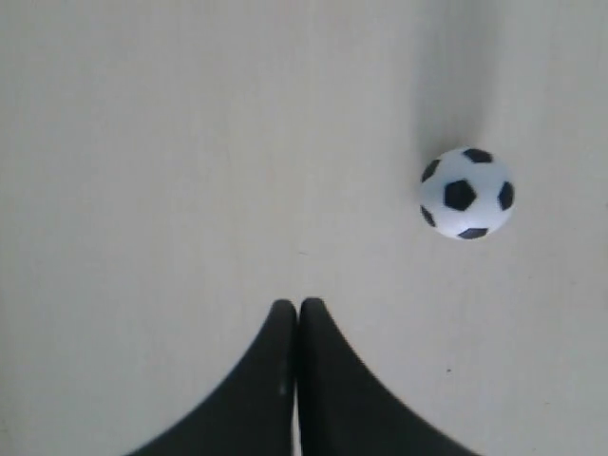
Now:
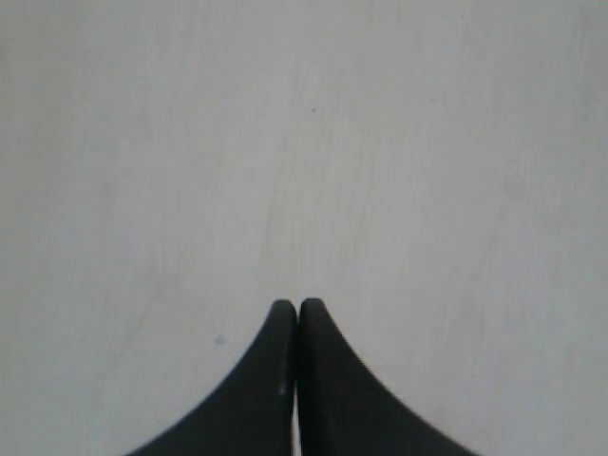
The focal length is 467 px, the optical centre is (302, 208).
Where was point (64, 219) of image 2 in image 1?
[365, 102]
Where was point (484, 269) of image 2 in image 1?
out of view
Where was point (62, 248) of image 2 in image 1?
[367, 129]
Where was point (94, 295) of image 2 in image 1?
[399, 168]
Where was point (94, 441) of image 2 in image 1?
[416, 290]
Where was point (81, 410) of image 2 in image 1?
[402, 266]
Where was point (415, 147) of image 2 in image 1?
out of view
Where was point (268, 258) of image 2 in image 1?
[549, 105]
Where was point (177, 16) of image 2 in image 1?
out of view
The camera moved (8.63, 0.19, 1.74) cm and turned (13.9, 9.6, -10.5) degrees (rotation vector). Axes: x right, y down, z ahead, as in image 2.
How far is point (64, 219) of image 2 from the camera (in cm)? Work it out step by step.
In image 1: (365, 102)
Lens distortion: small
Corrected for the turn = (365, 102) rotated by (-13.9, -9.6, 10.5) degrees = (293, 223)
Shift in x = 293 − 64 = 229 px
Pixels from centre = 293 − 302 = -9 px
Depth = (focal length × move right − pixels from centre × move ahead) / shift = (467 × 8.63 − (-9) × 1.74) / 229 = (4030.21 − (-15.66)) / 229 = 4045.87 / 229 = 17.7 cm
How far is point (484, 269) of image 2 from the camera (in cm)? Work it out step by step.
In image 1: out of view, so can't triangulate
Depth by eye ≈ 23.4 cm
